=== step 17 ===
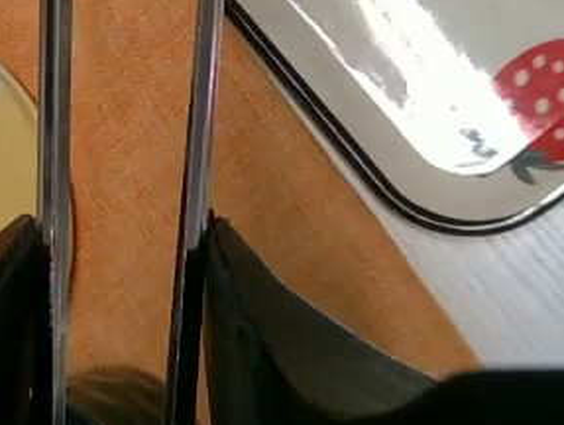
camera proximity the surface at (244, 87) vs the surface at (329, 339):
The surface at (329, 339)
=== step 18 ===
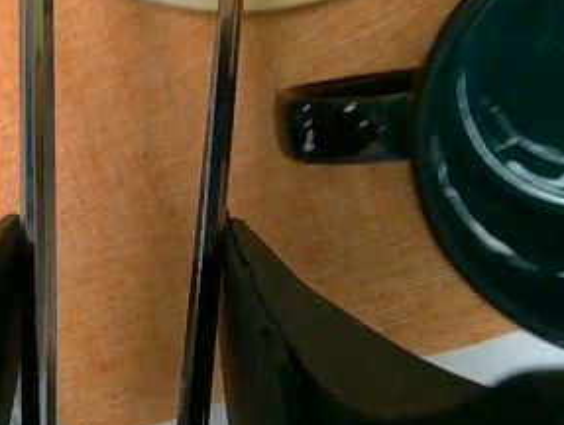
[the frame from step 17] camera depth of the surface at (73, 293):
35 centimeters
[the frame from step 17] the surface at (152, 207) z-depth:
34 centimeters
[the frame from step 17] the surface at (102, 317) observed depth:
35 centimeters
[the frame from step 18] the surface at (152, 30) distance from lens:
25 centimeters
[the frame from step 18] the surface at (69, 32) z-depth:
25 centimeters
